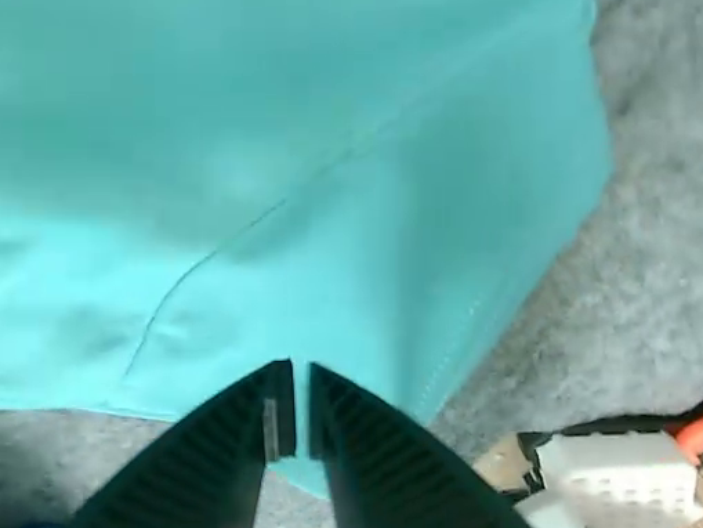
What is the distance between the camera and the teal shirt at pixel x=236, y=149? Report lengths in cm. 13.8 cm
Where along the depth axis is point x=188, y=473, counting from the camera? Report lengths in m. 0.095 m
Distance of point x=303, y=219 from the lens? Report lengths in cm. 15.1 cm
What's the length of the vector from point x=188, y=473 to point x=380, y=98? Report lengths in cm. 8.7 cm
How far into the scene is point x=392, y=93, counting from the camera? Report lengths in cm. 13.8 cm
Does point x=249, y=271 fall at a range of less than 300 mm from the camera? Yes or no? Yes
